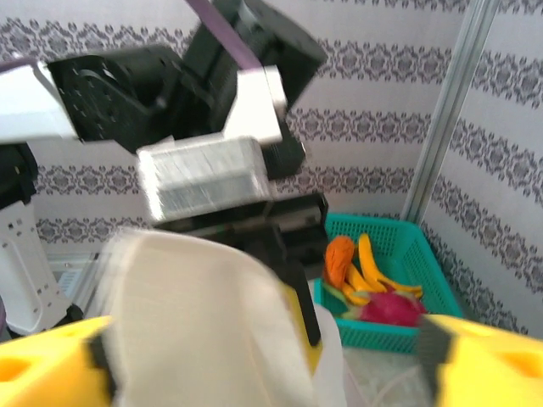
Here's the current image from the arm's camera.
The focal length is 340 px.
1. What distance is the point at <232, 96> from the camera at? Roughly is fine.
Around 0.19 meters.
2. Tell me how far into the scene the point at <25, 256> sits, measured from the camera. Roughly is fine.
Around 0.40 meters.
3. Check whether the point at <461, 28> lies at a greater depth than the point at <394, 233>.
Nope.
